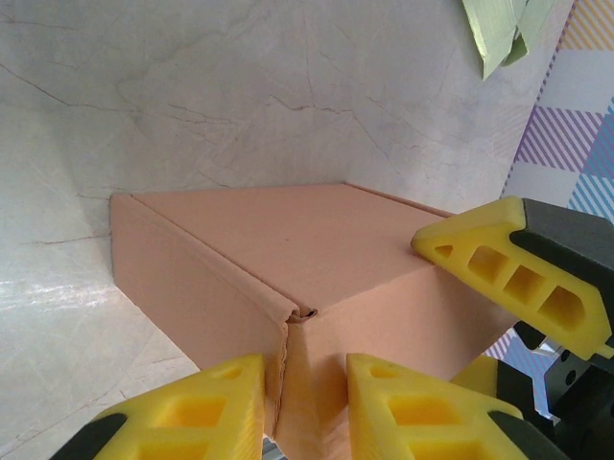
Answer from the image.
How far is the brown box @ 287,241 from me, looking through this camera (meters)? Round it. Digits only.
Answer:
0.13
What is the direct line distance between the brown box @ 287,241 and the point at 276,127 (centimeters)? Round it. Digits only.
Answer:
9
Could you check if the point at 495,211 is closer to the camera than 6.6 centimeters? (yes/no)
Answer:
no
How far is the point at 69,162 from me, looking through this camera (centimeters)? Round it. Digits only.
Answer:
13
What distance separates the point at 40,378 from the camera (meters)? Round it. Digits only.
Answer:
0.15
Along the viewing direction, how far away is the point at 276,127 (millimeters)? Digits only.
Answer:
195
